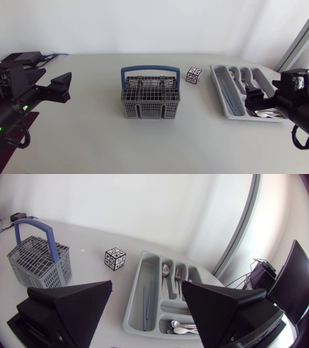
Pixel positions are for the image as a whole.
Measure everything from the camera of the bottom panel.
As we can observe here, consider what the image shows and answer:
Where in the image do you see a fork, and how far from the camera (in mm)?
[178,276], 511 mm

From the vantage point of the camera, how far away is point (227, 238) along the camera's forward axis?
2.580 ft

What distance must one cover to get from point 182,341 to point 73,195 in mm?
964

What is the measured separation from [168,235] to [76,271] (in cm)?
59.8

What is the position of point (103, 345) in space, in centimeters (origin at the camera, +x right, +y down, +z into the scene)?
(-11.8, 20.9, 19.8)

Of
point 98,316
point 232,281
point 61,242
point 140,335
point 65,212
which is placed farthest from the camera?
point 232,281

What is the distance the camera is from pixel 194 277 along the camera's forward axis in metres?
0.516

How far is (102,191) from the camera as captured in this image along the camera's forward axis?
553 mm

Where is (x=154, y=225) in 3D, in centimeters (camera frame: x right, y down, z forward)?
(0.1, -23.0, 71.0)

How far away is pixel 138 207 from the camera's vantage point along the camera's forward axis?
63.9cm

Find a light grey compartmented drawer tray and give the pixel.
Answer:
[134, 301]

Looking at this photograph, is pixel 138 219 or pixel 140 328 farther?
pixel 138 219

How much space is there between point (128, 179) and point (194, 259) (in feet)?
2.462

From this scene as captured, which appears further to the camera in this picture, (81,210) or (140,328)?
(81,210)

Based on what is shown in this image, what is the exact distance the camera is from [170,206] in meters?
0.647

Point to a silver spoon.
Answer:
(165, 270)

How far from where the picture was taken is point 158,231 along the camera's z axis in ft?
2.410

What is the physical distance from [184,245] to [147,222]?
1.024 ft

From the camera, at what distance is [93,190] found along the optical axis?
0.541 meters

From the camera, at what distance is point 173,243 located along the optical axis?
31.11 inches
